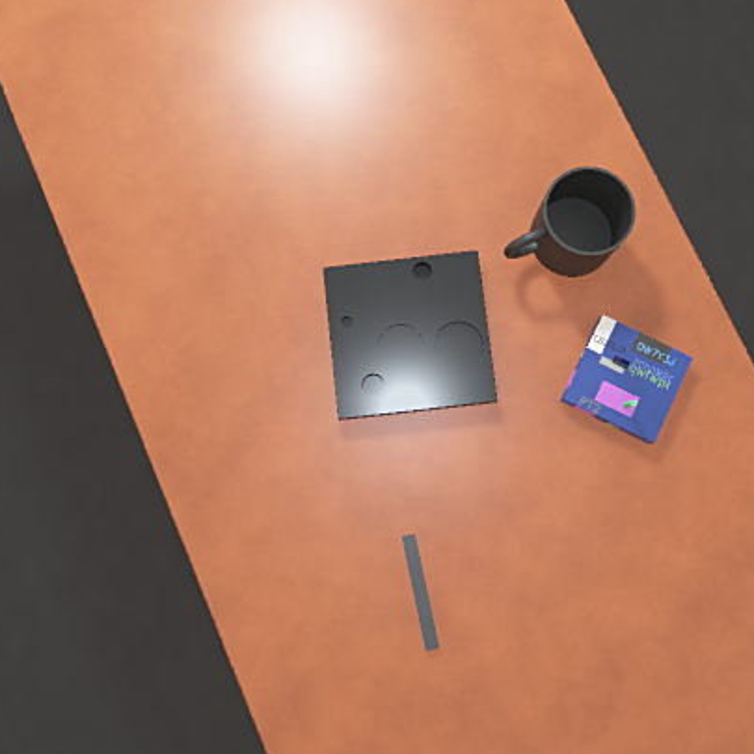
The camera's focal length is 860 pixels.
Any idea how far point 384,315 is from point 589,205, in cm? approximately 23.4 centimetres
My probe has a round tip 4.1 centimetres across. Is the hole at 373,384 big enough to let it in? no
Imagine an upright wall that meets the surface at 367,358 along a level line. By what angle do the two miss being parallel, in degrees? approximately 89 degrees
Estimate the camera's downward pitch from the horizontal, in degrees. approximately 83 degrees
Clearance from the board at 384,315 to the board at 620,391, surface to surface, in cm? approximately 6.2 centimetres
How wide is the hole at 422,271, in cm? approximately 1.8 centimetres
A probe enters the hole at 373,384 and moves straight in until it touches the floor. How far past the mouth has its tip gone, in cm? approximately 1.4 centimetres
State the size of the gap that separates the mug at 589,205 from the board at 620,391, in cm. approximately 4.5 centimetres
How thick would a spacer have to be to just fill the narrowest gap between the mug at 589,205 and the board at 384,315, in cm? approximately 2.7 centimetres
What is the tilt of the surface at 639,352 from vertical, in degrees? approximately 89 degrees
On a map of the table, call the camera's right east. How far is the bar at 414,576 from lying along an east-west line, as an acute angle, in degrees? approximately 78 degrees
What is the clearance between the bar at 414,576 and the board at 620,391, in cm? approximately 18.8 centimetres
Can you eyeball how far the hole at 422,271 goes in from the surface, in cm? approximately 1.2 centimetres
